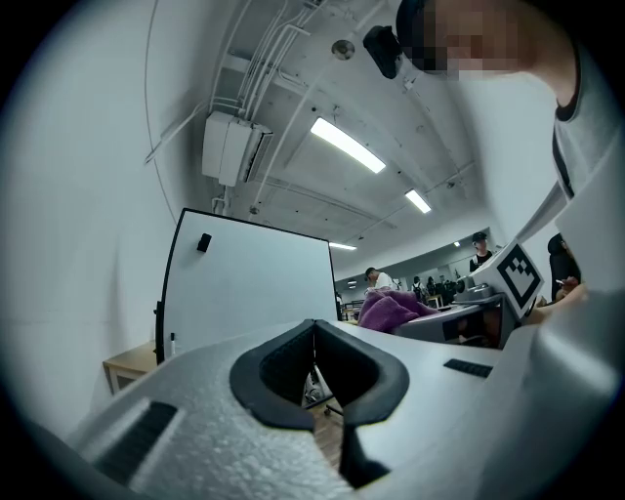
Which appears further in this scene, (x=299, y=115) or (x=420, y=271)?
(x=420, y=271)

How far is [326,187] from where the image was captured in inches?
117.85

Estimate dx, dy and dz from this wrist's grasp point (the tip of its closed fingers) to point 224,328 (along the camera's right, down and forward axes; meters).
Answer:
(-0.474, 0.381, 0.538)

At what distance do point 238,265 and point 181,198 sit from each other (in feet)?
5.485

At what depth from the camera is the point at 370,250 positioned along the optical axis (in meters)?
5.463

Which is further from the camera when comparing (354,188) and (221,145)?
(354,188)

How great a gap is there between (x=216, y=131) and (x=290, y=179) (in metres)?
1.656

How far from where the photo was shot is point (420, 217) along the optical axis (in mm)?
4082

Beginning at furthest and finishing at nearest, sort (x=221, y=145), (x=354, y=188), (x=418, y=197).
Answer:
(x=354, y=188), (x=418, y=197), (x=221, y=145)

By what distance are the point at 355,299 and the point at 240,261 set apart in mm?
5174

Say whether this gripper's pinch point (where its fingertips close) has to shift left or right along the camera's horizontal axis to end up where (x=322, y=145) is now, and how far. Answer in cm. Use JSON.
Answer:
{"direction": "right", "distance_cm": 15.3}

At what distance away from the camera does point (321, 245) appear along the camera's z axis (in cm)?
128.3

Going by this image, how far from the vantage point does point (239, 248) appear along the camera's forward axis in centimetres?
87.0

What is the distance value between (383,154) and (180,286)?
304.7 centimetres

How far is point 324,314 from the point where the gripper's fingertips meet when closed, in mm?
1027

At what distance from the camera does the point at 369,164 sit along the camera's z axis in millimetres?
1778

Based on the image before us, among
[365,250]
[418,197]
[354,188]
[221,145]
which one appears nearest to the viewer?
[221,145]

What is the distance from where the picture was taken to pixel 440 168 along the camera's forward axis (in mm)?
2281

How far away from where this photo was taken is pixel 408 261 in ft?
15.079

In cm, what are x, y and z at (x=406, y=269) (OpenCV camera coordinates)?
(339.8, 82.0, 476.8)

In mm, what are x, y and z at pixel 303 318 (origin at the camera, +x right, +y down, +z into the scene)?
(-63, 484, 922)

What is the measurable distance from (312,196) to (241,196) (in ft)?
5.315

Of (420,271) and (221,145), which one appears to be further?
(420,271)

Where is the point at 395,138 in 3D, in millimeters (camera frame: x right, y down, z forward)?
(1304, -1720, 1842)

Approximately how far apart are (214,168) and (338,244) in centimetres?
389.0

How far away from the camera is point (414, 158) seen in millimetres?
2177

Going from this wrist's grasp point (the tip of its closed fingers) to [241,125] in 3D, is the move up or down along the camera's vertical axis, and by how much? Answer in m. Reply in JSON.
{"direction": "up", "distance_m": 1.337}
